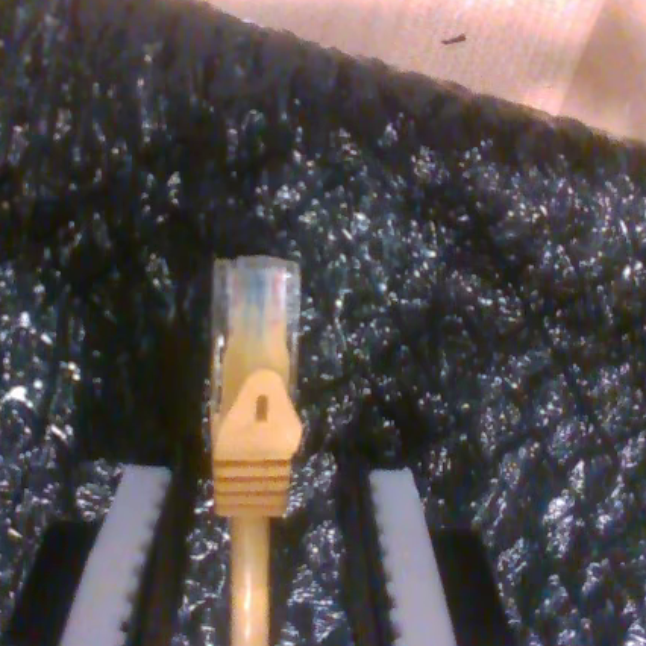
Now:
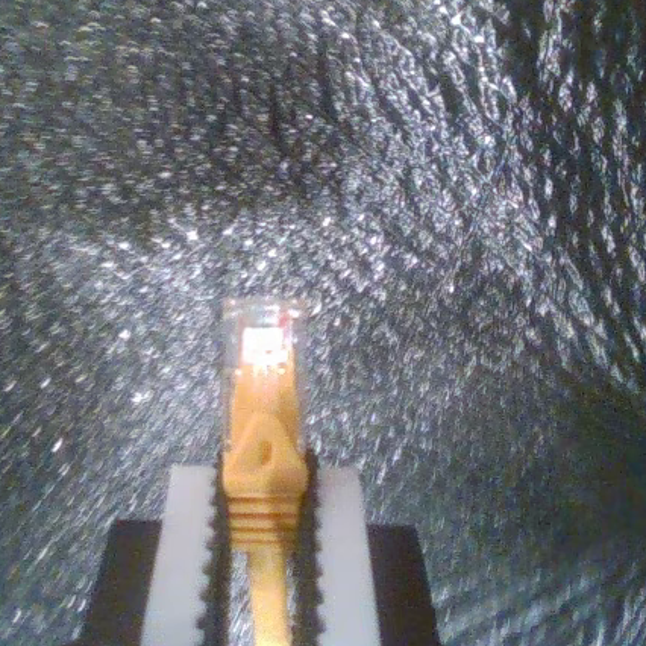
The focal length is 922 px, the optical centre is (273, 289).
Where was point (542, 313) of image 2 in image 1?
out of view
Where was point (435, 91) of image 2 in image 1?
out of view
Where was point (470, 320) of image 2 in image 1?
out of view
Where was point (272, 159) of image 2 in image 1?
out of view
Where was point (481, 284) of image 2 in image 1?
out of view
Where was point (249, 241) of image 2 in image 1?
out of view
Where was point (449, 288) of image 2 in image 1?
out of view
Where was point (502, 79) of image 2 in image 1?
out of view
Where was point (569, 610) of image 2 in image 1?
out of view
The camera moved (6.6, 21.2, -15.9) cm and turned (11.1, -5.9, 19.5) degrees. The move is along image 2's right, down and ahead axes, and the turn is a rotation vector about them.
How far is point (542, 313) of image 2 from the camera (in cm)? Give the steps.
Same point in image 1: out of view, so can't triangulate
Depth by eye: about 35.1 cm
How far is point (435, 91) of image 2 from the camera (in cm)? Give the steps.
Same point in image 1: out of view, so can't triangulate
Depth by eye: about 32.3 cm
